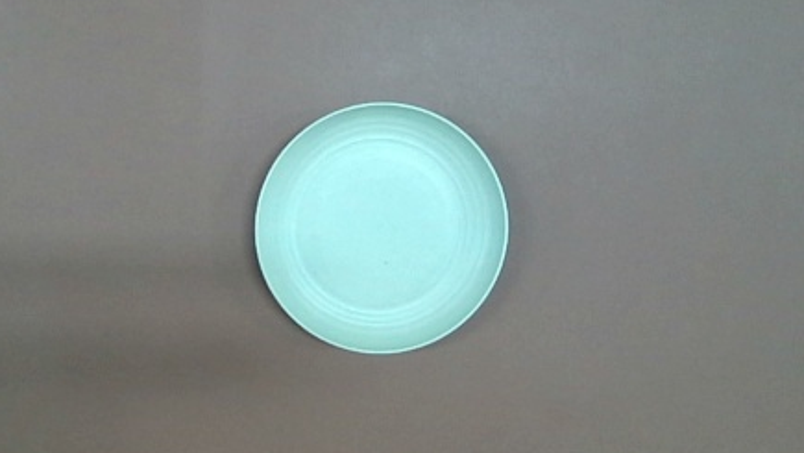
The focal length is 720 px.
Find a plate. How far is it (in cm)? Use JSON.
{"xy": [383, 213], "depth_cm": 65.1}
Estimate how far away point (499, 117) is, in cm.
64.5
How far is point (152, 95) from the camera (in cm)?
64.7
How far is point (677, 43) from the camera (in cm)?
63.4
